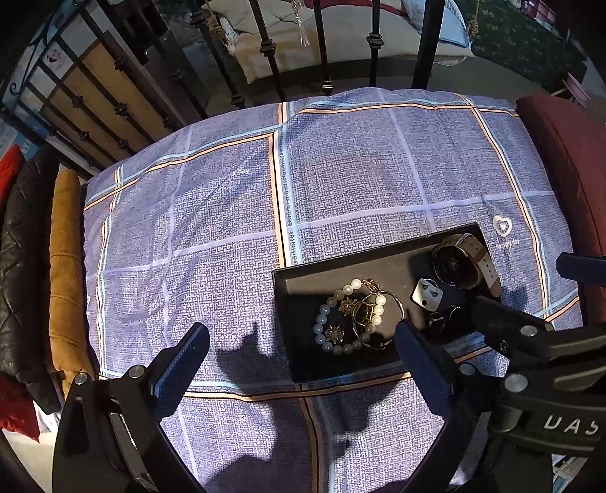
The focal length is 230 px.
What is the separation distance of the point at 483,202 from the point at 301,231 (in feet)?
0.74

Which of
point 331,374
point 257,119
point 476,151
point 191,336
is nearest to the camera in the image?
point 191,336

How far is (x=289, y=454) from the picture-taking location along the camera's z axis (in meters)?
0.17

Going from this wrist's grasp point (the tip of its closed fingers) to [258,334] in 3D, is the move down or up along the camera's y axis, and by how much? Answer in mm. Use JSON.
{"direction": "down", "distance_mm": 45}

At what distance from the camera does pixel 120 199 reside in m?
0.30

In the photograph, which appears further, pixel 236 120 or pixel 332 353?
pixel 236 120

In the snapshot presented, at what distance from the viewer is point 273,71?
1.345 ft

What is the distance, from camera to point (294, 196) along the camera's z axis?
0.835 ft

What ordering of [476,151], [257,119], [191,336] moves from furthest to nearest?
[257,119]
[476,151]
[191,336]

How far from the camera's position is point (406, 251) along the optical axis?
220 mm

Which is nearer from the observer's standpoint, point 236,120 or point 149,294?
point 149,294

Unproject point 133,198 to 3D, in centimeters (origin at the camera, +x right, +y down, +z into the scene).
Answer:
(-27.2, -9.1, 29.2)

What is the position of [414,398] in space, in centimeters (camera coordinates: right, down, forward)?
(10.9, 14.0, 17.7)

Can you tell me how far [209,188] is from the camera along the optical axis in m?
0.27

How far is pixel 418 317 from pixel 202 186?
29.2 cm

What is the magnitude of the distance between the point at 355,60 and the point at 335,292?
97.5cm

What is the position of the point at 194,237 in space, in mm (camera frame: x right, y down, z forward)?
(-128, -21, 254)

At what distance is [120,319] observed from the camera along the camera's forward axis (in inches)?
9.52

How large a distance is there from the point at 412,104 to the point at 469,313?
11.24 inches

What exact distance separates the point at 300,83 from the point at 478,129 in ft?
3.21

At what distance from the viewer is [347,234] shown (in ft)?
0.77

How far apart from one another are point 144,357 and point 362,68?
1.25 meters

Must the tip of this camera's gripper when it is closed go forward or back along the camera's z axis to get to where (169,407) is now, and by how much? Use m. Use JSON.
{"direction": "back", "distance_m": 0.070}

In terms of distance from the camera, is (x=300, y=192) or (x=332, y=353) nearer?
(x=332, y=353)

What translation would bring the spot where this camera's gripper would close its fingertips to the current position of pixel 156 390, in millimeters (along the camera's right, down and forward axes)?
(-49, 11, -74)

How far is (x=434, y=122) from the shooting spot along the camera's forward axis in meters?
0.25

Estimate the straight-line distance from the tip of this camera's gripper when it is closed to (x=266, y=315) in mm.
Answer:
106
